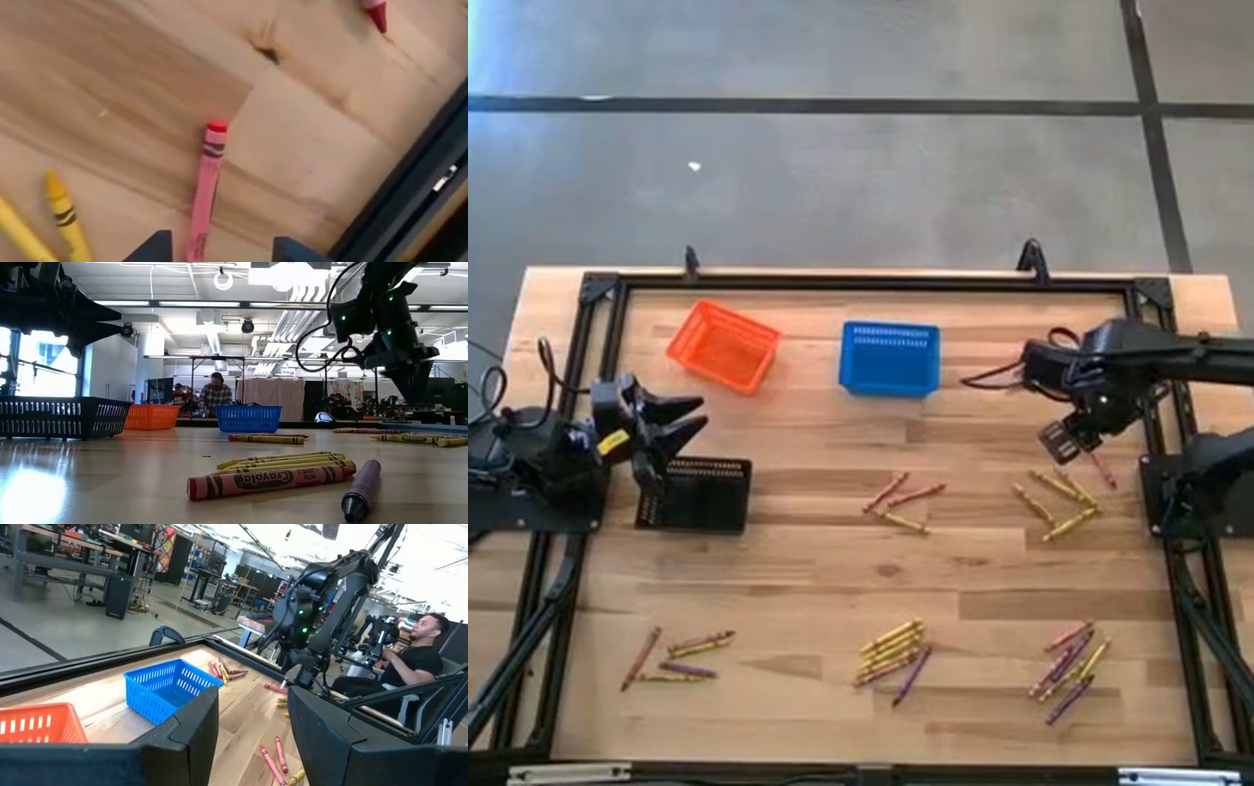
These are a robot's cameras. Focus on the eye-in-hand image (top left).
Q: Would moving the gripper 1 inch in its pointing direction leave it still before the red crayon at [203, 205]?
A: Yes
